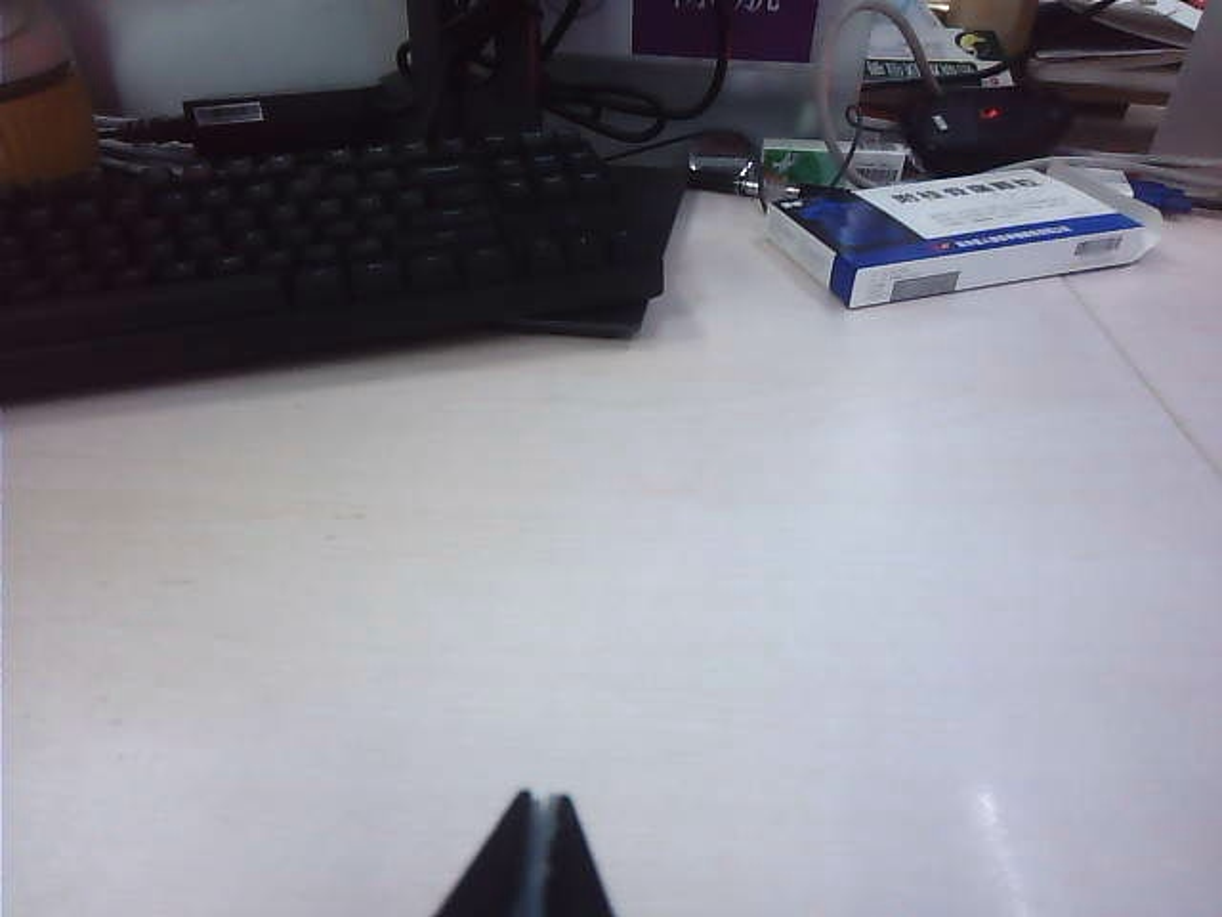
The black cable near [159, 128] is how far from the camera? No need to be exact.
about 55 cm
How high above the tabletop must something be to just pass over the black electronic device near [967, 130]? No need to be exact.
about 5 cm
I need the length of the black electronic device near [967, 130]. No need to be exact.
about 11 cm
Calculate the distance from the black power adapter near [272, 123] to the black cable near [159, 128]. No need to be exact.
about 8 cm
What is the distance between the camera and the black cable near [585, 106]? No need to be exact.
about 55 cm
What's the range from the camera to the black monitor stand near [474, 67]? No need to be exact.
about 49 cm
